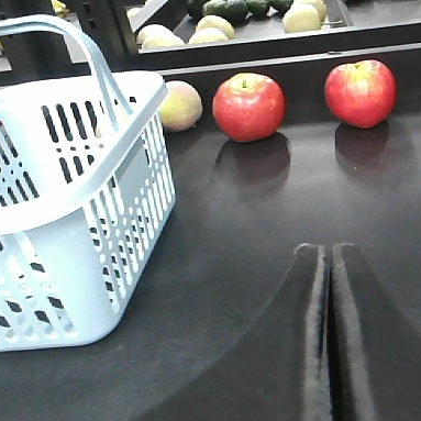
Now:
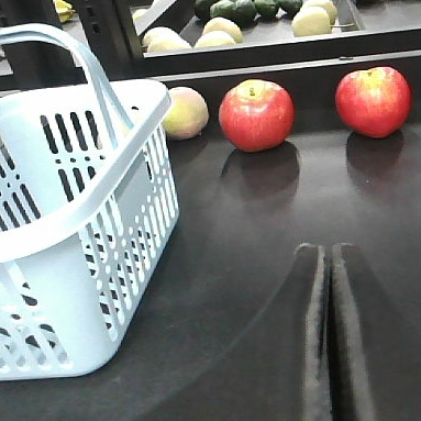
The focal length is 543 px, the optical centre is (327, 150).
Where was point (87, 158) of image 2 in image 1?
[87, 147]
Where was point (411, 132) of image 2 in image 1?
[397, 122]
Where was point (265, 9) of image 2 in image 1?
[256, 7]
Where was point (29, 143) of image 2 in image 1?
[31, 132]
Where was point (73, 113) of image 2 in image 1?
[73, 103]
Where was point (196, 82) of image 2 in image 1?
[189, 76]
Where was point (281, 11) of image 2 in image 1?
[273, 9]
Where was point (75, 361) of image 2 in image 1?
[80, 331]
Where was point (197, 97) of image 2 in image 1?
[191, 90]
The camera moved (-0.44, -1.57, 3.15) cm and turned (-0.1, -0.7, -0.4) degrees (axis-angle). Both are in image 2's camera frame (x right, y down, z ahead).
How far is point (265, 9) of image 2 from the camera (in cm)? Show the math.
Same point in image 1: (256, 7)
Lens distortion: small
With the camera's turn undone = (256, 7) rotated by (0.1, 0.7, 0.4) degrees = (264, 6)
Disparity in y = 6 - 9 = -3 px, too small to triangulate
Estimated depth ≈ 129.8 cm
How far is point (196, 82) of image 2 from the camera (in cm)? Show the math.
Same point in image 1: (189, 76)
Lens distortion: small
With the camera's turn undone = (189, 76) rotated by (0.1, 0.7, 0.4) degrees = (197, 74)
Disparity in y = 74 - 82 = -8 px, too small to triangulate
Estimated depth ≈ 81.3 cm
